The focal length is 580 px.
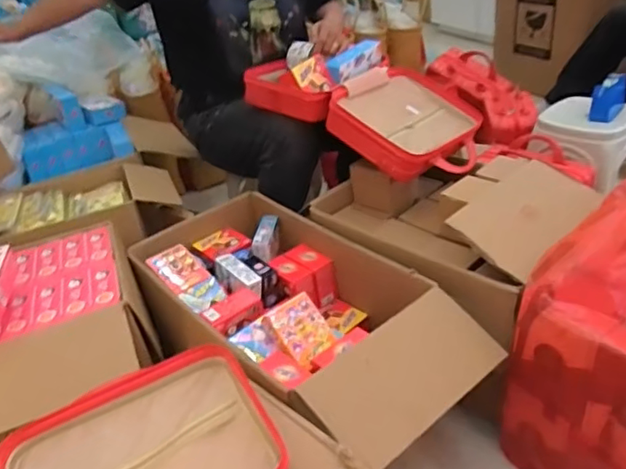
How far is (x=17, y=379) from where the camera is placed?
34.20 inches

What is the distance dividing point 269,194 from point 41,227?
1.640 feet

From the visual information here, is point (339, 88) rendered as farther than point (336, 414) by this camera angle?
Yes

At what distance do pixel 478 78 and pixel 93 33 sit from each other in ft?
4.071

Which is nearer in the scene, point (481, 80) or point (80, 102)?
point (80, 102)

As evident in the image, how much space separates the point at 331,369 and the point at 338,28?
887 mm

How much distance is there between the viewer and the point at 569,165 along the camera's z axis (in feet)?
4.709

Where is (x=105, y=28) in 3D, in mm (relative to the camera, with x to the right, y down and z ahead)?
(-585, -582, 1656)

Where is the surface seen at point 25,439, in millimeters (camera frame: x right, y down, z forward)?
(-359, 257, 739)

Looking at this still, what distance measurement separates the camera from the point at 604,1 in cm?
207.9

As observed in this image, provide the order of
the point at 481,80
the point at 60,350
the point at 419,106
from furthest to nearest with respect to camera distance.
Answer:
the point at 481,80
the point at 419,106
the point at 60,350

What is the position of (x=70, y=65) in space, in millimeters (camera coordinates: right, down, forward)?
(-677, -474, 1650)

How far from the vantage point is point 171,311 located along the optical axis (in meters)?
1.031

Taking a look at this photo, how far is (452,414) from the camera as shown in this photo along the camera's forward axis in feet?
3.850

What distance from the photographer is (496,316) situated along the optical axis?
0.923m

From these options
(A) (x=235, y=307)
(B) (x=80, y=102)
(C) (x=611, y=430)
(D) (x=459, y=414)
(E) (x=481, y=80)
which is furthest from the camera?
(E) (x=481, y=80)

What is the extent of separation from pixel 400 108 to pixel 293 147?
0.253 m

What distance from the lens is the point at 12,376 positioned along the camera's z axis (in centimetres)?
87.0

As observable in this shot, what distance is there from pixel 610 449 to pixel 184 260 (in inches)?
31.71

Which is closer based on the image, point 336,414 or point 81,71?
point 336,414

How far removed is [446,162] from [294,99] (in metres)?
0.353

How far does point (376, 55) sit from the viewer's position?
1338 mm

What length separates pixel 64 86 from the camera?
1641 mm
